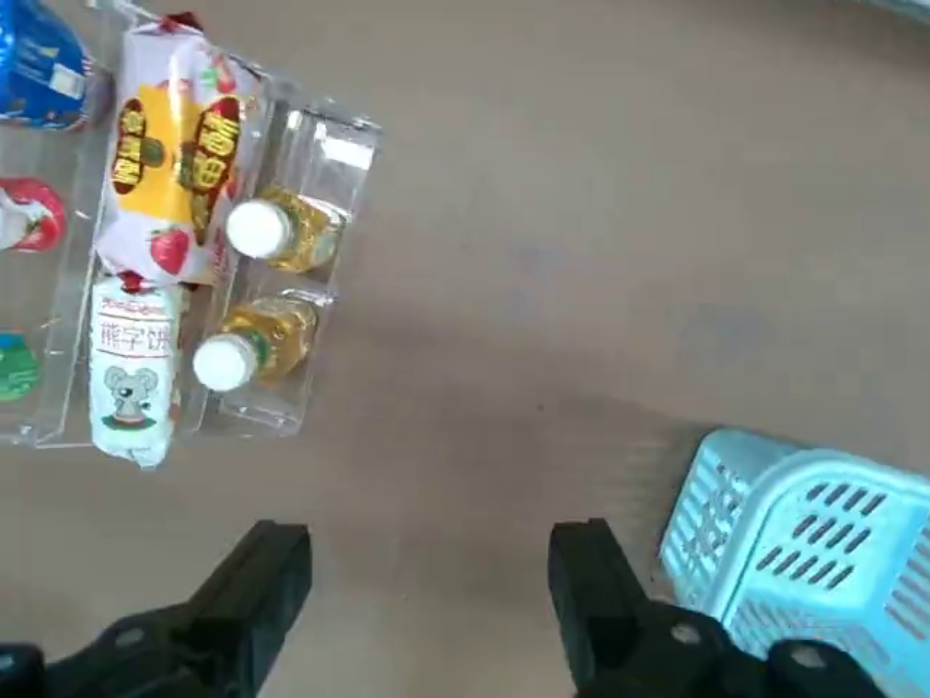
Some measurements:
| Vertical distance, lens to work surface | 56.3 cm. |
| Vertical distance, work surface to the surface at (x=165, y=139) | 17.4 cm. |
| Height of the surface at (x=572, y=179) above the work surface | 0.0 cm. |
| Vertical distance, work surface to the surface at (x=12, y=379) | 15.9 cm. |
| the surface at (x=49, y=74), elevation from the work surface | 22.0 cm. |
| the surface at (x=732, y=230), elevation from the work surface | 0.0 cm. |
